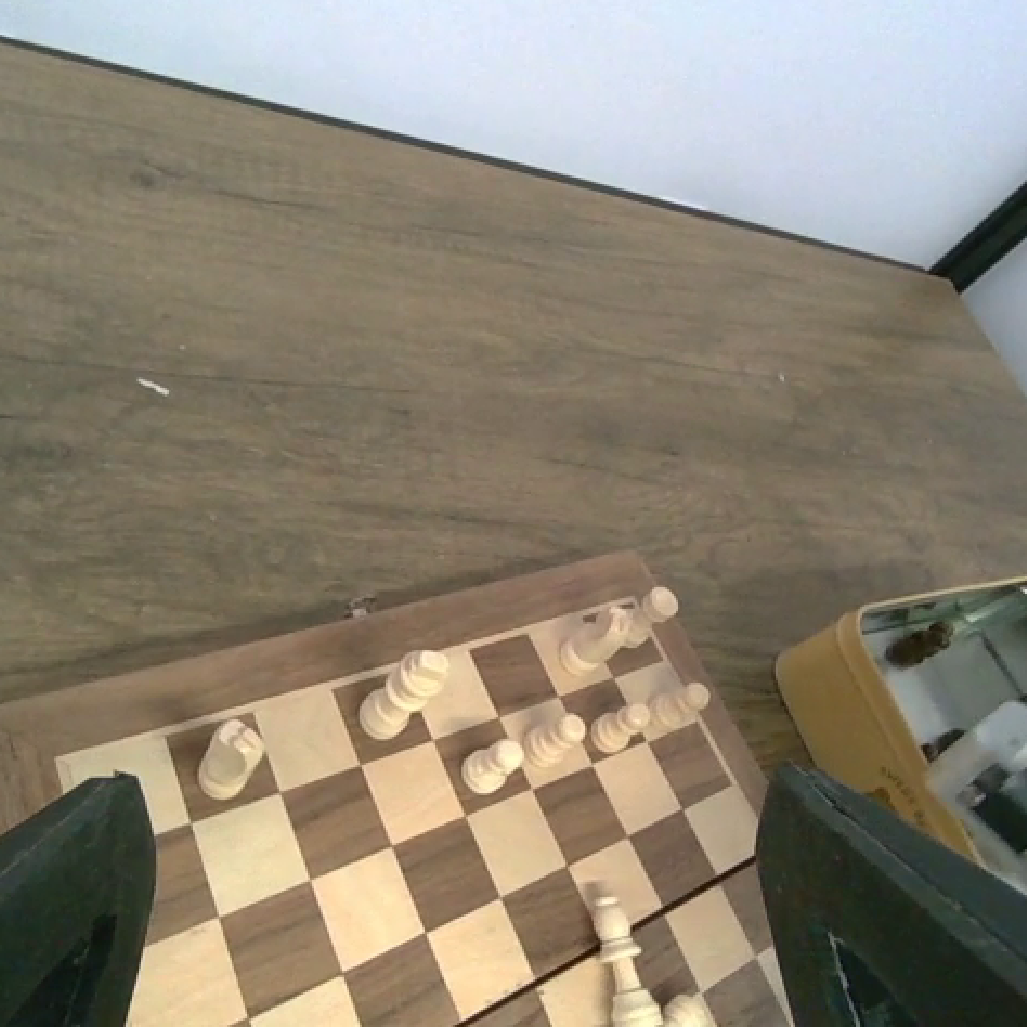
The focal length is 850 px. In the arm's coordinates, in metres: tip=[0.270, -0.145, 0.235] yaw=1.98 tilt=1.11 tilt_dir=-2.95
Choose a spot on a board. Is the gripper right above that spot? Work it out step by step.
Board: at (360, 891)
Going straight down, the gripper lands at: (193, 1011)
Error right in the picture ≈ 0.048 m
Error up in the picture ≈ 0.037 m
Picture right, in the arm's axes = (cos(yaw), sin(yaw)) = (cos(1.98), sin(1.98)) = (-0.398, 0.917)
Picture up, in the arm's axes = (-sin(yaw), cos(yaw)) = (-0.917, -0.398)
Move = error right * picture right + error up * picture up = 0.048 * (-0.398, 0.917) + 0.037 * (-0.917, -0.398) = (-0.053, 0.029) m
Goal = tip + move = (0.270, -0.145) + (-0.053, 0.029) = (0.217, -0.116) m
Length of the move = sqrt((-0.053)^2 + 0.029^2) = 0.060 m
Lined up (within 0.02 m)? 0.060 >= 0.02, so no
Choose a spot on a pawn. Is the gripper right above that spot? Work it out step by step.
Pawn: at (614, 729)
Going straight down, the gripper lands at: (193, 1011)
Error right in the picture ≈ 0.146 m
Error up in the picture ≈ 0.102 m
Picture right, in the arm's axes = (cos(yaw), sin(yaw)) = (cos(1.98), sin(1.98)) = (-0.398, 0.917)
Picture up, in the arm's axes = (-sin(yaw), cos(yaw)) = (-0.917, -0.398)
Move = error right * picture right + error up * picture up = 0.146 * (-0.398, 0.917) + 0.102 * (-0.917, -0.398) = (-0.152, 0.093) m
Goal = tip + move = (0.270, -0.145) + (-0.152, 0.093) = (0.118, -0.052) m
Length of the move = sqrt((-0.152)^2 + 0.093^2) = 0.178 m
Lined up (within 0.02 m)? 0.178 >= 0.02, so no
